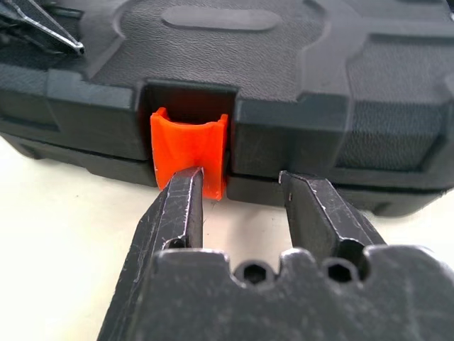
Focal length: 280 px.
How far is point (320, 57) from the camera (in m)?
0.107
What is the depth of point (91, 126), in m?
0.110
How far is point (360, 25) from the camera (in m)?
0.122
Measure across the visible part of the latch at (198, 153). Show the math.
Actual span ~ 2.9 cm
Opposite edges: (151, 152), (224, 155)
Apparent span = sqrt((224 - 151)**2 + (155 - 152)**2) = 73 px
